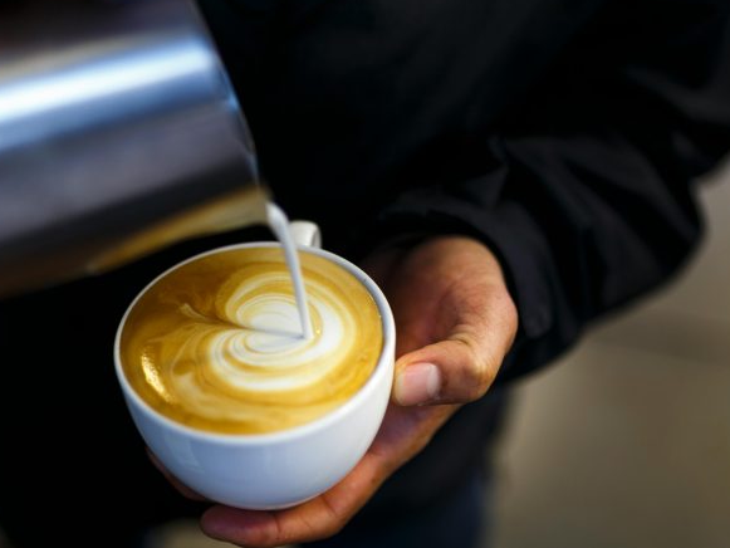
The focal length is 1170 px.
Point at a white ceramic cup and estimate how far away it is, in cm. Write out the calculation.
Pixel: (273, 451)
Opposite edges: (180, 479), (393, 351)
Span in pixels = sqrt((393 - 180)**2 + (479 - 351)**2) = 249 px
Real span ~ 9.0 cm
Depth = focal length * real span / span in pixels = 1170 * 9.0 / 249 = 42.3 cm
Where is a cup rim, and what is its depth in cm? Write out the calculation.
Pixel: (287, 432)
Opposite edges: (121, 385), (395, 337)
Span in pixels = sqrt((395 - 121)**2 + (385 - 337)**2) = 278 px
Real span ~ 10.0 cm
Depth = focal length * real span / span in pixels = 1170 * 10.0 / 278 = 42.1 cm
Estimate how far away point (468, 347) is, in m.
0.46
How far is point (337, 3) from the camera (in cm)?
50.8
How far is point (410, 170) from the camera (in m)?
0.57
